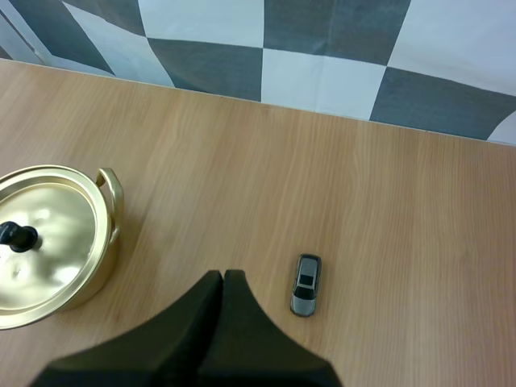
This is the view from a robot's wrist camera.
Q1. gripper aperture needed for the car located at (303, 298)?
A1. 25 mm

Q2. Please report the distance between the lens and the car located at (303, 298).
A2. 330 mm

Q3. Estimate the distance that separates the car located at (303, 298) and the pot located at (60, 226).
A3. 266 mm

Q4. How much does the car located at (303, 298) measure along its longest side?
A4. 65 mm

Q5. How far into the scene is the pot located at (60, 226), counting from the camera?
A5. 323 mm

